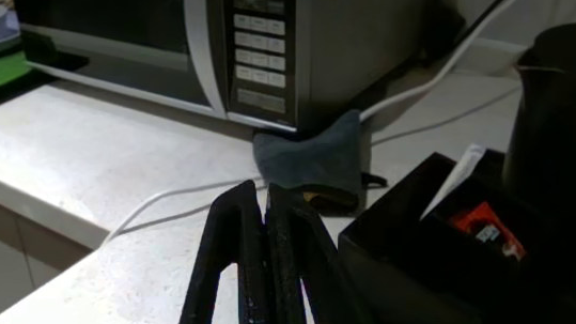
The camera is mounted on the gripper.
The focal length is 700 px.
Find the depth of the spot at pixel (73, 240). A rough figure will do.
~736 mm.
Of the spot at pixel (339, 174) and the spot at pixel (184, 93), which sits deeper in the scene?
The spot at pixel (184, 93).
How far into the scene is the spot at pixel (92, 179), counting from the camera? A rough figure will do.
~780 mm.
